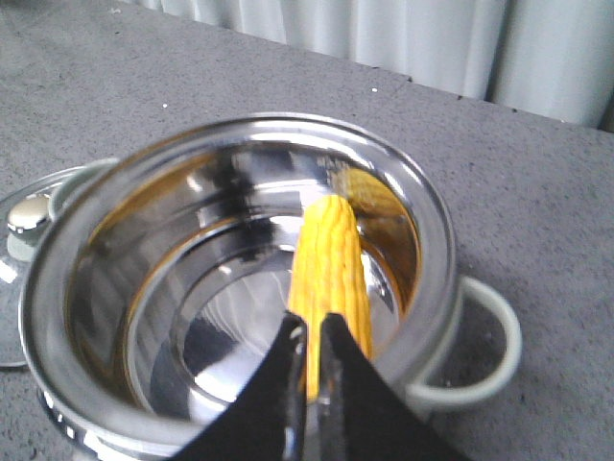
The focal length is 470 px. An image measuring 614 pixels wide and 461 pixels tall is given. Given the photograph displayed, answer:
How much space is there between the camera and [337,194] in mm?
329

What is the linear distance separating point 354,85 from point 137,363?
43.0 centimetres

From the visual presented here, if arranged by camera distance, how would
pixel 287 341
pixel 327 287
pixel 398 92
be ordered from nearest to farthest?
1. pixel 287 341
2. pixel 327 287
3. pixel 398 92

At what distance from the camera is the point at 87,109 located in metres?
0.605

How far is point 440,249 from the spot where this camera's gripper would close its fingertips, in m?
0.138

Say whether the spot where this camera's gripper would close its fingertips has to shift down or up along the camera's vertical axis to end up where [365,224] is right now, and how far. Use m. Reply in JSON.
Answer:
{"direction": "up", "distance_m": 0.029}

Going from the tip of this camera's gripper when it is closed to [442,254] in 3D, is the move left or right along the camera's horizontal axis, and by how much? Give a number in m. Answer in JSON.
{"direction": "right", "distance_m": 0.065}

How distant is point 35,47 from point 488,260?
2.416 ft

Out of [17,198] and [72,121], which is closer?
[17,198]

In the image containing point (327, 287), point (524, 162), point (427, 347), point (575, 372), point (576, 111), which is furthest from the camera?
point (576, 111)

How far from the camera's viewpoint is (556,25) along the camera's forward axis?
465mm

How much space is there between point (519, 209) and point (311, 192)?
0.213 m

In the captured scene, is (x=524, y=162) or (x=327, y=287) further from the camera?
(x=524, y=162)

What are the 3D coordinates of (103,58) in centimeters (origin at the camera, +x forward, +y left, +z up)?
(69.8, 30.6, 23.9)

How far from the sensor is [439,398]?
0.199m

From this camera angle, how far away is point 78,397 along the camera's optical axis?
20.8 cm

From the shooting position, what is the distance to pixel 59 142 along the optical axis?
0.558 m

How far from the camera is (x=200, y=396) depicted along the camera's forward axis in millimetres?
313

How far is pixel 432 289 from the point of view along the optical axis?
0.222 m

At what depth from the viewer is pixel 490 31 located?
0.513m

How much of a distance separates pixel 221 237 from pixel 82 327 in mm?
124

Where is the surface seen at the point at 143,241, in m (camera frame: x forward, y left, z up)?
(0.322, 0.114, -0.014)

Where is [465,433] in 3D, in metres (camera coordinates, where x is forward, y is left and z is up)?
(0.304, -0.100, -0.137)

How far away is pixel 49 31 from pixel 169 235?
63.3cm

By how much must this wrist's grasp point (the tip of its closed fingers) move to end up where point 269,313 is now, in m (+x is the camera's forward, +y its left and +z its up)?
(0.235, 0.032, -0.038)

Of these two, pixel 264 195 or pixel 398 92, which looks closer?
pixel 264 195

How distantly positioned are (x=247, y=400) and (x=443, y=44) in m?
0.542
